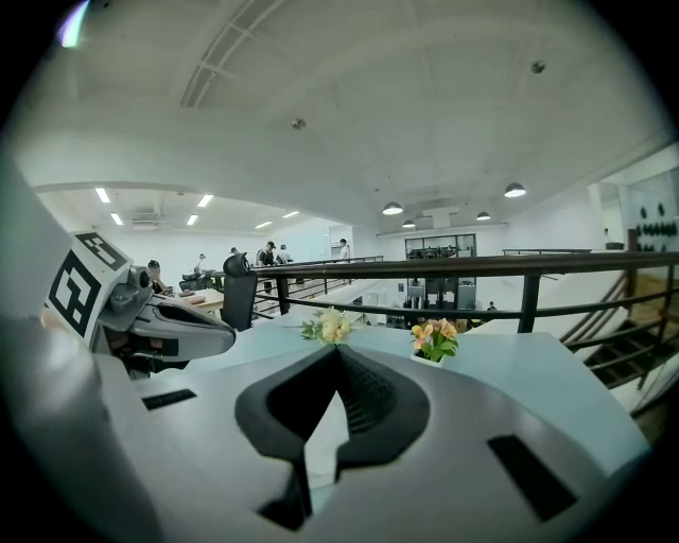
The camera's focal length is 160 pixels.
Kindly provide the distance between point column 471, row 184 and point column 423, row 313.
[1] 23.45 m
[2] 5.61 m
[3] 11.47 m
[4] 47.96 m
2
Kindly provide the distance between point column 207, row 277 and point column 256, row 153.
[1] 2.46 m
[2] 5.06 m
1
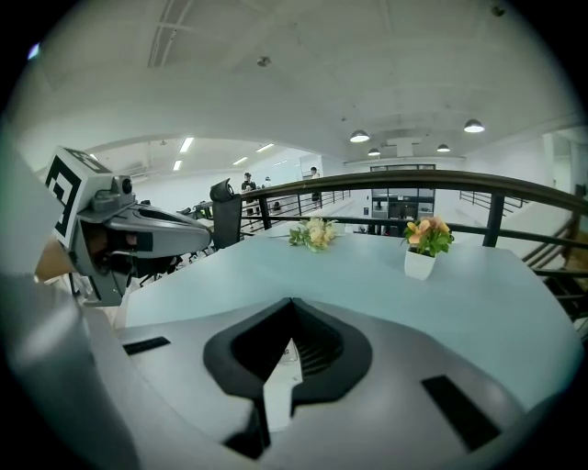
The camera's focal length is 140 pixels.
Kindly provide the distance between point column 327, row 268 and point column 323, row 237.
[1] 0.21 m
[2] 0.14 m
2
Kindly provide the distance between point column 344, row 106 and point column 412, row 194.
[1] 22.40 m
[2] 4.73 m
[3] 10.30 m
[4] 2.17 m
2
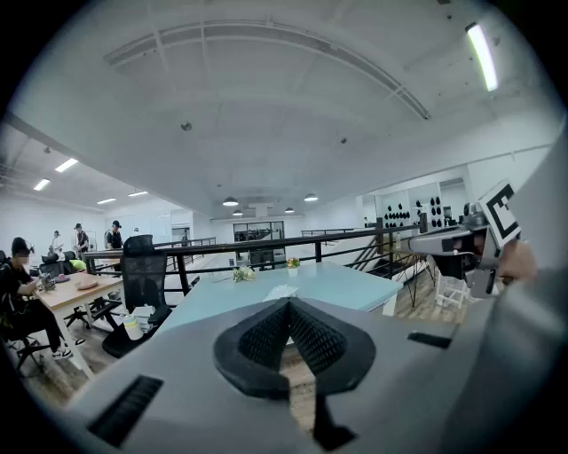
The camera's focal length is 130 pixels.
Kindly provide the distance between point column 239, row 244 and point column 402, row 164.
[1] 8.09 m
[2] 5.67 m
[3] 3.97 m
3
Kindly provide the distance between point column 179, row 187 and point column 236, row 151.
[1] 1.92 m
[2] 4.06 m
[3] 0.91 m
1
